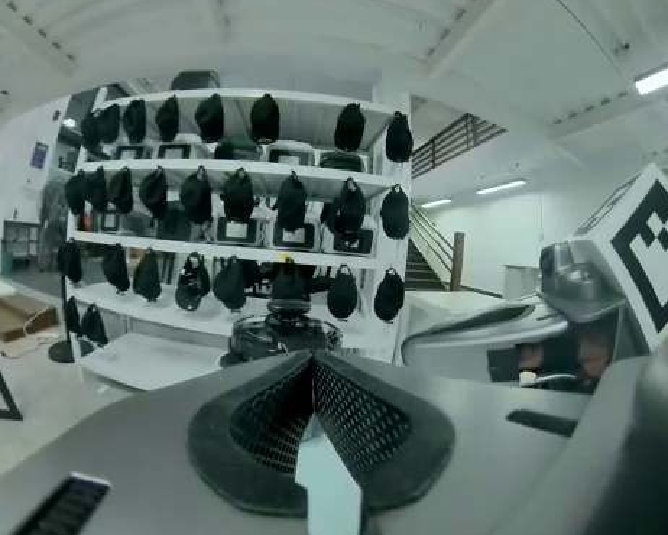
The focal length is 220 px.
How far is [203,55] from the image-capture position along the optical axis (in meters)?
1.191

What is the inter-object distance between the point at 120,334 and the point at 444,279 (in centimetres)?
519.2

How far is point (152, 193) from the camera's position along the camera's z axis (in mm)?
800

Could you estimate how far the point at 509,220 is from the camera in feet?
11.901

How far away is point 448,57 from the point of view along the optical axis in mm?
1237

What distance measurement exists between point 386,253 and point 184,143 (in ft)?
4.476

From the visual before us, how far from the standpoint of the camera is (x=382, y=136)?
1.322 m

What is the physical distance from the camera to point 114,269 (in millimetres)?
797

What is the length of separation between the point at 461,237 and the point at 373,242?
3.384 m

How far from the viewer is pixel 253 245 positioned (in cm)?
116.6

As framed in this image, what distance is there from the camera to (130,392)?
3.177 feet

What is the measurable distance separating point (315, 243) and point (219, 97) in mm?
957

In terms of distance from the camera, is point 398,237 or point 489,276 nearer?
point 398,237

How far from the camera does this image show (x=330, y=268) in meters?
2.321

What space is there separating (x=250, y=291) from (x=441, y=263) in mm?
3923

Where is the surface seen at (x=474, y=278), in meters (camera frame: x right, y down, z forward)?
(2.996, 0.277, 4.340)

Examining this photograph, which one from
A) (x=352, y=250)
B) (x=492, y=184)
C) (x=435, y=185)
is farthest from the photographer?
(x=435, y=185)

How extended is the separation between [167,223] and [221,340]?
105.7 cm

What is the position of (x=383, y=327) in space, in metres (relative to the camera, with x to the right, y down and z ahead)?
(0.277, 0.334, 1.206)

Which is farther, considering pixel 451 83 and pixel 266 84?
pixel 266 84

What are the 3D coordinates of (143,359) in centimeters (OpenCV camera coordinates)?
(-130.3, 69.0, 116.9)

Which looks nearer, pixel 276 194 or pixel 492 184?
pixel 276 194

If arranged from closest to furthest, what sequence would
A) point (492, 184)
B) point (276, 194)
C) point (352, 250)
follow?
point (352, 250), point (276, 194), point (492, 184)
